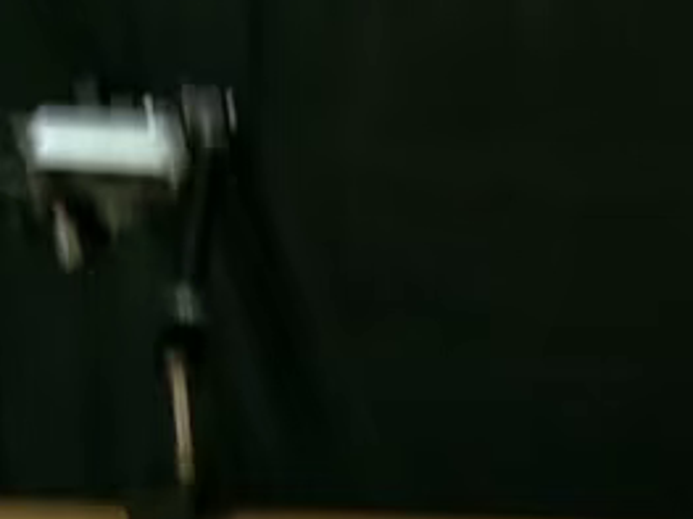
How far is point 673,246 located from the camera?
2.378 ft

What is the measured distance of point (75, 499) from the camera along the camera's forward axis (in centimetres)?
85.0

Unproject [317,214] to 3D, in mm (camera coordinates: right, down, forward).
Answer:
(-20, -33, 774)

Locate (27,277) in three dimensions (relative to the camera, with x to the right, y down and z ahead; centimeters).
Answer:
(-24.0, 1.5, 81.4)

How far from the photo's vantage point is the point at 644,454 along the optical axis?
76.3 centimetres

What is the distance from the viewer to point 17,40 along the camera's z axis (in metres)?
0.783

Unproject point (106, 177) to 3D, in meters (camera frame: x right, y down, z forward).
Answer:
(-0.128, -0.044, 0.579)

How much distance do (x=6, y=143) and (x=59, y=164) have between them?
0.043m

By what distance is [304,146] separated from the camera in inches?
30.10

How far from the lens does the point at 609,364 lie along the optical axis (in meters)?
0.754

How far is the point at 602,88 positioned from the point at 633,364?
0.207 metres

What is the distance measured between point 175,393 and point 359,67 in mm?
262

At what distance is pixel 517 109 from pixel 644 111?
89 millimetres

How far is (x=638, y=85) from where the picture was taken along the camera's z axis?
0.706 m

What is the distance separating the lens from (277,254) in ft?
2.585

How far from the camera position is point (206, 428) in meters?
0.833

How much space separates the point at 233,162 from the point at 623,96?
0.945 ft

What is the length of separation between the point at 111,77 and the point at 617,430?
45.9cm
